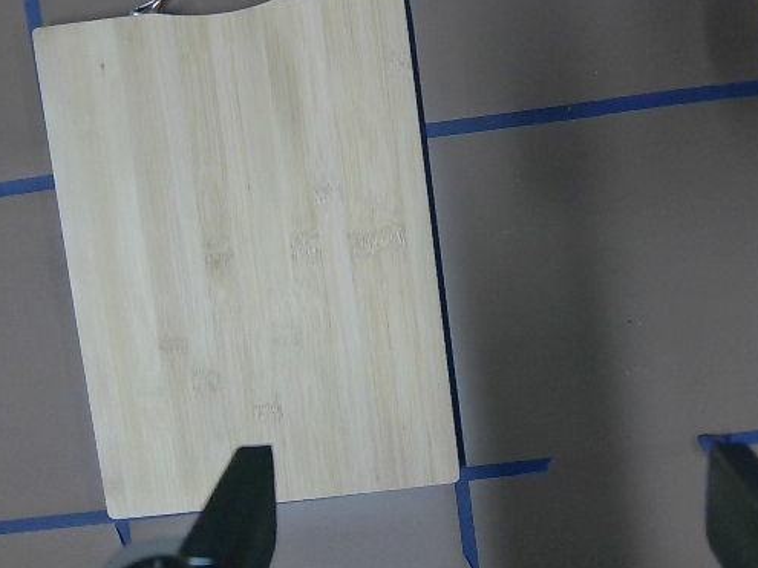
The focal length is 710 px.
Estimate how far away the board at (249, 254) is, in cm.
47.1
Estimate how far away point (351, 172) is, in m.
0.47
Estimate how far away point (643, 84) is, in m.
0.47
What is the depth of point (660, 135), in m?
0.47
